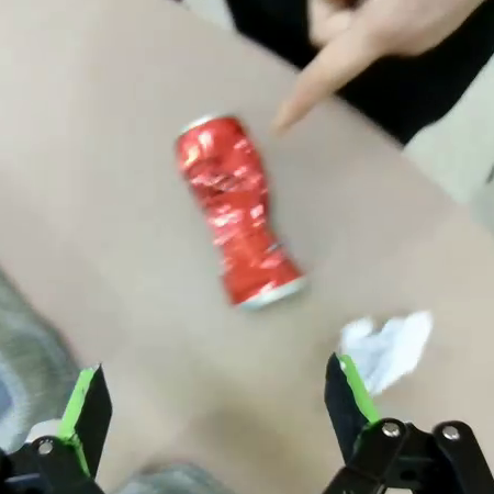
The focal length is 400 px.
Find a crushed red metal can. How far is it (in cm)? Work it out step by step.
Pixel: (235, 209)
Edges: (207, 222), (268, 198)
Size in pixels = √((268 - 207)² + (222 - 198)²) = 66 px
Physical size ≈ 4.1 cm
Depth = focal length · physical size / size in pixels = 400 · 4.1 / 66 = 24.8 cm
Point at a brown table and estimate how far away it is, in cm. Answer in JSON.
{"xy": [21, 126], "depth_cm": 33.2}
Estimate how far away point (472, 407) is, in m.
0.241
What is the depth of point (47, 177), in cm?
31.9
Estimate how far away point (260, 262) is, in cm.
23.5
